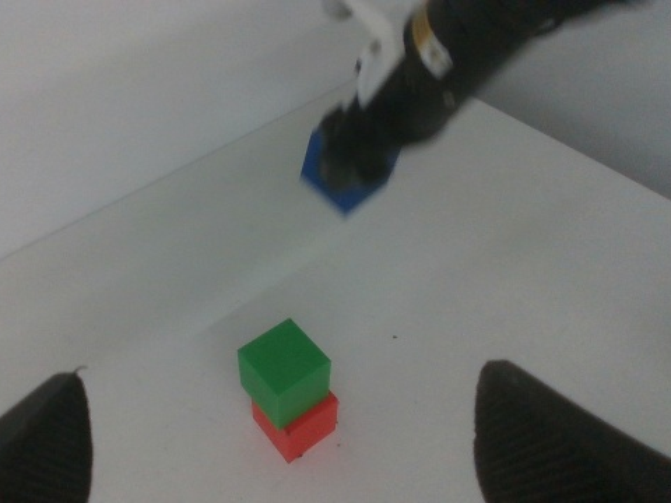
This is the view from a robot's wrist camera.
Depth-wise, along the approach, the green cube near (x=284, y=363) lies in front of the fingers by 29 centimeters.
